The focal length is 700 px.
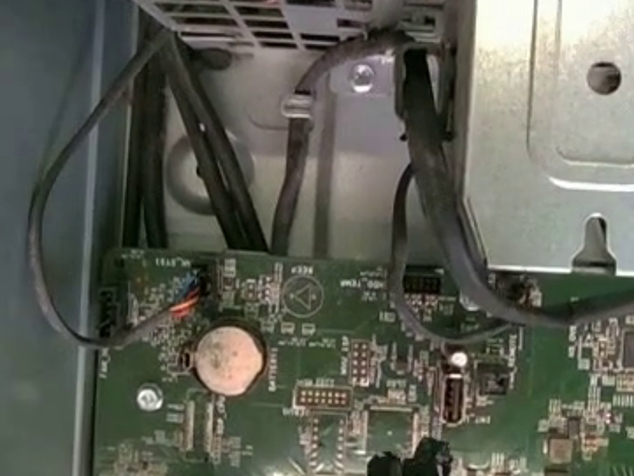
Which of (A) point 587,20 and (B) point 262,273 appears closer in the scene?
(A) point 587,20

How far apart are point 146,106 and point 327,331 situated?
91 mm

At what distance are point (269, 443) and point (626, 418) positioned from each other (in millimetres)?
108

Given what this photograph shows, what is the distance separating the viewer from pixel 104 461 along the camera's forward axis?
21.8cm

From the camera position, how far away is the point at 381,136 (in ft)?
0.719

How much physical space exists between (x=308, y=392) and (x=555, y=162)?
0.384 ft

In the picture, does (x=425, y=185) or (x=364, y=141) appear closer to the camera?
(x=425, y=185)

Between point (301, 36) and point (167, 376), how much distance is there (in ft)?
0.354

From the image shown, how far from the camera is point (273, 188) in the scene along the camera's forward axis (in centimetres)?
22.5

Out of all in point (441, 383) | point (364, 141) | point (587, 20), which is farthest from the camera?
point (364, 141)

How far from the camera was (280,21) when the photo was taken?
0.576ft

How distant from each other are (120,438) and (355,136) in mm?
117

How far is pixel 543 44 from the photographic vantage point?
121 mm

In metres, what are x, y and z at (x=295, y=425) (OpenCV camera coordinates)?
(-0.006, 0.056, 0.214)

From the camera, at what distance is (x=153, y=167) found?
0.225 meters

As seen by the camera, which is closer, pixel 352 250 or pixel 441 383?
pixel 441 383

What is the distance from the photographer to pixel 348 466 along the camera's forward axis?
0.700 ft

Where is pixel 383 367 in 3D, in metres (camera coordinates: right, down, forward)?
(0.020, 0.039, 0.211)

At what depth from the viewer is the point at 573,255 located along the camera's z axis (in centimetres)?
12.4

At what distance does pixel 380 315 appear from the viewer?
0.688ft

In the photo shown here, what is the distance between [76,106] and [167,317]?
6.2 cm

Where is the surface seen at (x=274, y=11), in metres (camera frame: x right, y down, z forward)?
(-0.010, -0.054, 0.165)

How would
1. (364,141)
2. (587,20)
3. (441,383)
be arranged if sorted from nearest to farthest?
(587,20), (441,383), (364,141)
